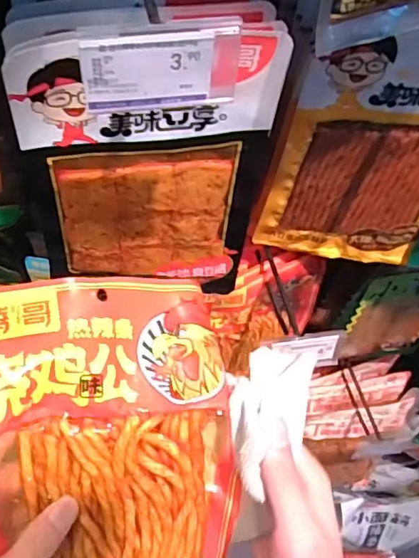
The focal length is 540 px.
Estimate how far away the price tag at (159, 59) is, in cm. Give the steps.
Opposite edges: (80, 70), (239, 55)
True size ≈ 8.1 cm
Size in the image = √((239 − 80)² + (70 − 55)²) = 160 px
Distance from the camera = focal length × true size ÷ size in the image = 540 × 8.1 ÷ 160 = 27.3 cm
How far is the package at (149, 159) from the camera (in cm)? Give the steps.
Opposite edges: (2, 76), (286, 76)
True size ≈ 21.8 cm
Size in the image = 286 − 2 = 284 px
Distance from the camera = focal length × true size ÷ size in the image = 540 × 21.8 ÷ 284 = 41.5 cm
